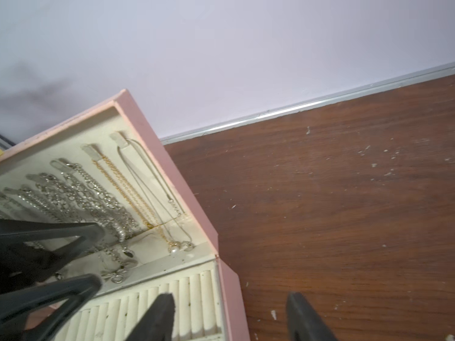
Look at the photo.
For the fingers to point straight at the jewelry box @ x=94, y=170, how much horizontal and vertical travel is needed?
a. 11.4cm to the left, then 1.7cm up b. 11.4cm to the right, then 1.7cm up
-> a
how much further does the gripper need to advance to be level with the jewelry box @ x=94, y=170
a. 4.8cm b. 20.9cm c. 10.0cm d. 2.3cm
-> c
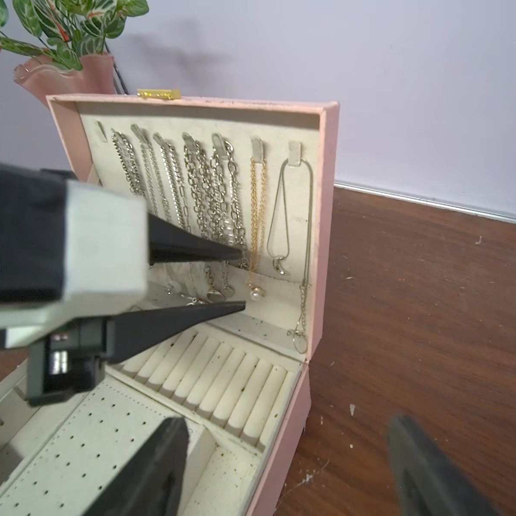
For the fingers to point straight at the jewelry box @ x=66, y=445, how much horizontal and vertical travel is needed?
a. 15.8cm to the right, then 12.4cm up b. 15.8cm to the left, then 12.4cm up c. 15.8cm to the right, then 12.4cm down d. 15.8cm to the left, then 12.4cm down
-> d
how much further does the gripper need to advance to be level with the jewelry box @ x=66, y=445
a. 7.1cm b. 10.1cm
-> a
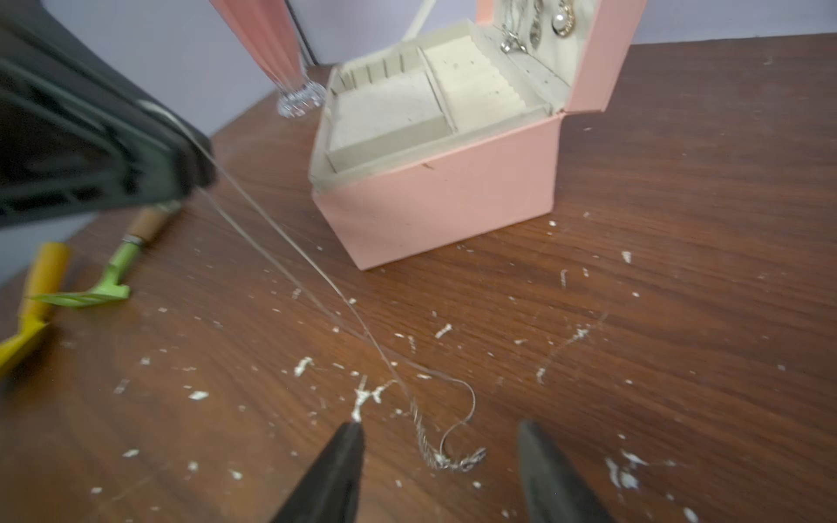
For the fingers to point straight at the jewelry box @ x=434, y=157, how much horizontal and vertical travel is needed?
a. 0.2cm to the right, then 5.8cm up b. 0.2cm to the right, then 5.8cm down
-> a
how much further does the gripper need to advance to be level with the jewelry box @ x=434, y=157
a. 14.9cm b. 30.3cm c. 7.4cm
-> a
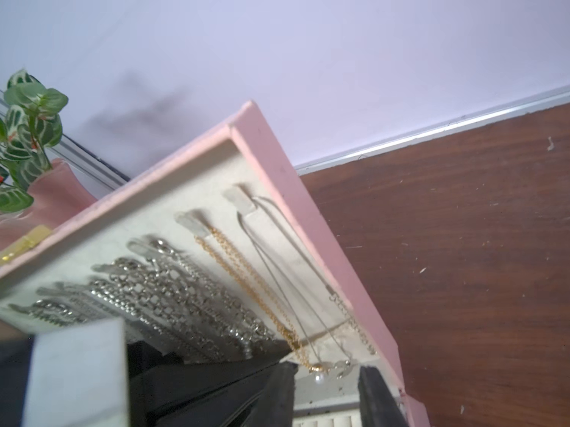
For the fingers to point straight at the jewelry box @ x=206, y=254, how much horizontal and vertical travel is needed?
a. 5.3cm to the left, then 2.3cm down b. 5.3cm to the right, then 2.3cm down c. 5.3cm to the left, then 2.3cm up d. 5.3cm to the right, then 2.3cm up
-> c
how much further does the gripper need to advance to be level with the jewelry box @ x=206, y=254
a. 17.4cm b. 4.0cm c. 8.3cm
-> b
